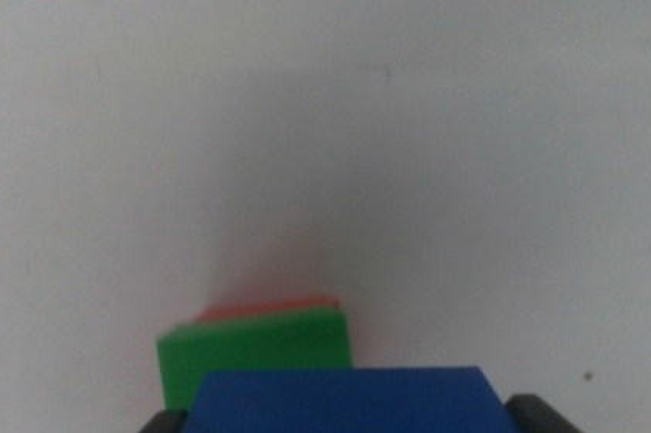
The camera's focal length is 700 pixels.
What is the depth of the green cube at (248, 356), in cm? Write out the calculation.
True span ≈ 5.3 cm
Opposite edges: (160, 371), (349, 341)
Apparent span = √((349 - 160)² + (371 - 341)²) = 191 px
Depth = focal length × true span / apparent span = 700 × 5.3 / 191 = 19.4 cm
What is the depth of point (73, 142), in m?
0.273
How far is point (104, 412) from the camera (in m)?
0.275
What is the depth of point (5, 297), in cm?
27.2
